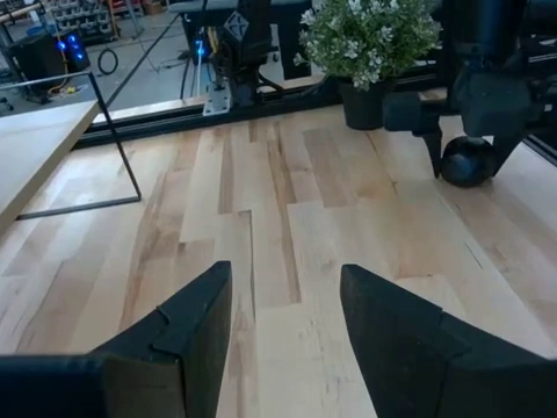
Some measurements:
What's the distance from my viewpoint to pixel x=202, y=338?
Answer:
0.069 m
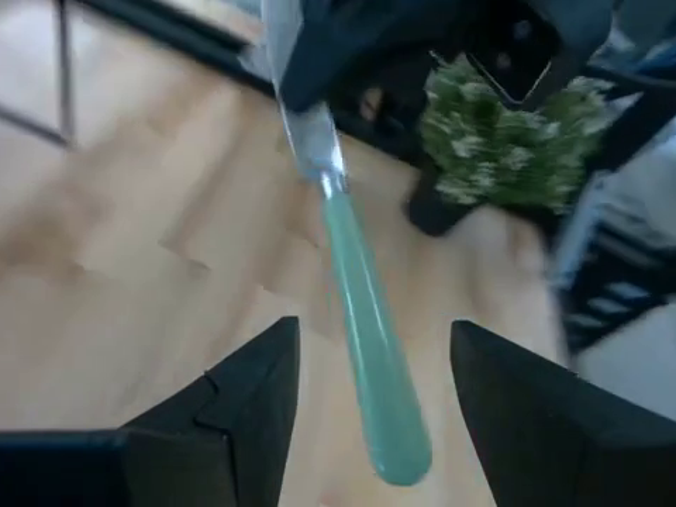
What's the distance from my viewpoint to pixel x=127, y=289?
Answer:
0.332 m
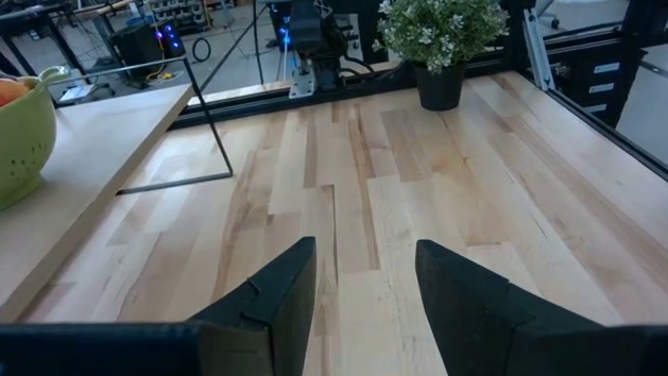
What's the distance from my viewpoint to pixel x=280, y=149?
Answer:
0.574 m
